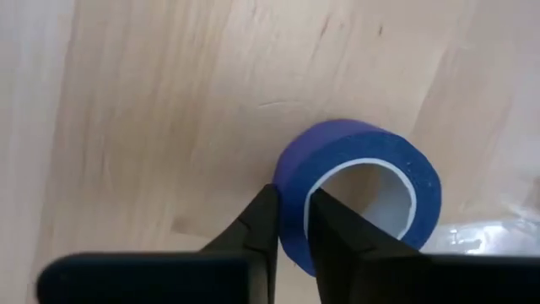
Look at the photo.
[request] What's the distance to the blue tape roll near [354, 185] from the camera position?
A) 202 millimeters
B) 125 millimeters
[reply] B)
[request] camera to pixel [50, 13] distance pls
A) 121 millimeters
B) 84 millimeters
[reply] B)
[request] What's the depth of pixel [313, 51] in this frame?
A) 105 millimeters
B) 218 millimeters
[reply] A)
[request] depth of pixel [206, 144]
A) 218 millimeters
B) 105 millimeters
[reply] B)
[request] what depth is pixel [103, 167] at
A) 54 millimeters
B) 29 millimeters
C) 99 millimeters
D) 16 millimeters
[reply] C)
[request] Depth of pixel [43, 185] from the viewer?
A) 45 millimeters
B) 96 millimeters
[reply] B)
